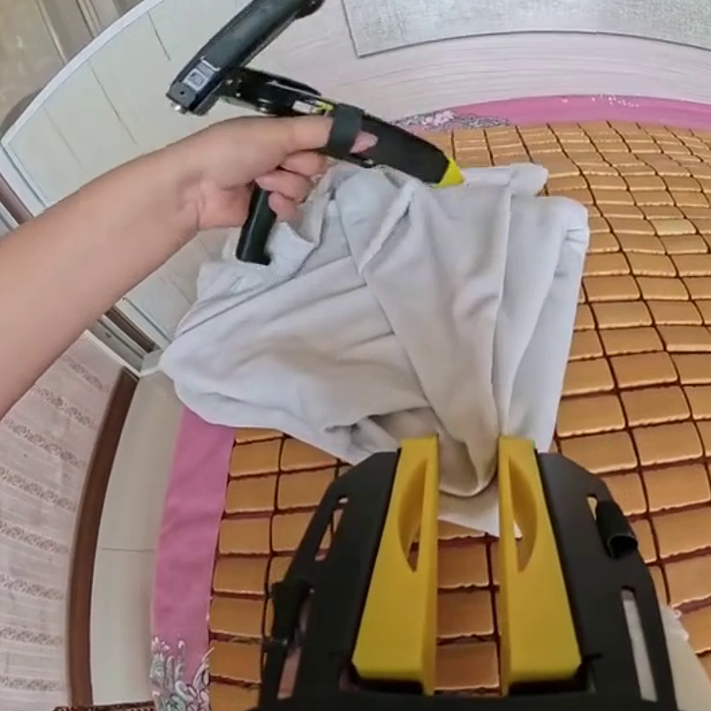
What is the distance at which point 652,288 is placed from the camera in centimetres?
19.6

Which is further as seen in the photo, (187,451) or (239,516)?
(187,451)

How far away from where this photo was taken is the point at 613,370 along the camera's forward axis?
0.173 m

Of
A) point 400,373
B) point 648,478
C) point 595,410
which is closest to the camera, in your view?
point 648,478

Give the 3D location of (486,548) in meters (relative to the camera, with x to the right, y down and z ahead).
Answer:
(0.056, 0.087, 0.148)

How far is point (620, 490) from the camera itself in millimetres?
136

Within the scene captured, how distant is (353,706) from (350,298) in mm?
232

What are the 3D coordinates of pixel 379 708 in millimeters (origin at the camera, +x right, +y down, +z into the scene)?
(0, 49, 39)

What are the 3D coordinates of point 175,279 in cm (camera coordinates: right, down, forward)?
(-48.3, -21.2, 99.2)

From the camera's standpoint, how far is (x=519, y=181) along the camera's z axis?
10.97 inches

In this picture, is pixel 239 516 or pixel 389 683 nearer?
pixel 389 683

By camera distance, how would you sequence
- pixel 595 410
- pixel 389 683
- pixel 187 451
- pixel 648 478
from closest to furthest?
pixel 389 683 < pixel 648 478 < pixel 595 410 < pixel 187 451

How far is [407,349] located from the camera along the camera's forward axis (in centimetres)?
21.0

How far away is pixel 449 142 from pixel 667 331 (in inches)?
13.04

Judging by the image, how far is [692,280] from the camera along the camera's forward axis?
0.190m

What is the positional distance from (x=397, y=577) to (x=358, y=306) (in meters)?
0.198

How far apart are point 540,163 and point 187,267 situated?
2.873ft

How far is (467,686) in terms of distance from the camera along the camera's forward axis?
0.372ft

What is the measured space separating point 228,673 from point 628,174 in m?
0.485

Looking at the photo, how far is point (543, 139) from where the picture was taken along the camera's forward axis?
35.7 centimetres

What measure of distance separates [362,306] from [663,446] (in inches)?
7.65

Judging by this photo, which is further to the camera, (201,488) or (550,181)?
(550,181)

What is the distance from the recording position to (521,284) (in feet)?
0.667
